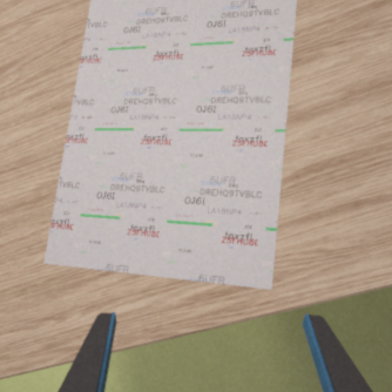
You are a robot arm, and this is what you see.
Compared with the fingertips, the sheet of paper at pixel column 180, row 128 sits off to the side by 0.012 m left.
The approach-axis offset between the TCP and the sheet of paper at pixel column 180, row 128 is 0.258 m.
